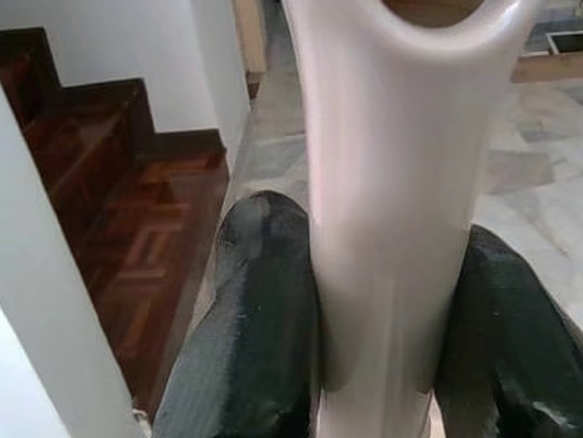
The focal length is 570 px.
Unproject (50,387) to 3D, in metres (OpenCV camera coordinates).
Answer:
(-0.282, 0.197, 0.692)

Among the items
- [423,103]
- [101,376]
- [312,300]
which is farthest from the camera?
[101,376]

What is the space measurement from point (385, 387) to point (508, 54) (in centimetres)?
5.0

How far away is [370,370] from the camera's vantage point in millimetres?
81

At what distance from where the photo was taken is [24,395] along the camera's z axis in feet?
2.225

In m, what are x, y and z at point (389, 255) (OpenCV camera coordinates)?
(0.012, 0.004, 0.067)

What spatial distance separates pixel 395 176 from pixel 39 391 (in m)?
0.716

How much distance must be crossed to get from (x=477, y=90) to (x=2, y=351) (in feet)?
2.244

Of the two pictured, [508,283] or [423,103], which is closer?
[423,103]

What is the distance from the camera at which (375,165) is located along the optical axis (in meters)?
0.061

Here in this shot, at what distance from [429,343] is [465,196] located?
0.083 feet

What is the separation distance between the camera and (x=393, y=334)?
76mm

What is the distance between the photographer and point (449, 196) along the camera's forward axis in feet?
0.210

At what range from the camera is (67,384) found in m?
0.725

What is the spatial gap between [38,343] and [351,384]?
67.2 cm

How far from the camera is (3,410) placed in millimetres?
695

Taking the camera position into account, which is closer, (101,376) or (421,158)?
(421,158)

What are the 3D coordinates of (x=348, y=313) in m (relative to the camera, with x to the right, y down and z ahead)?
(0.008, 0.013, 0.075)

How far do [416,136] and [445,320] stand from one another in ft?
0.119

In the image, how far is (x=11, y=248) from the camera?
64.0 centimetres

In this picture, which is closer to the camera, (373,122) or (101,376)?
(373,122)

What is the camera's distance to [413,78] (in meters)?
0.055

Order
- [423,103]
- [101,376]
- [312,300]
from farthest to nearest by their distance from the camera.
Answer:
[101,376]
[312,300]
[423,103]
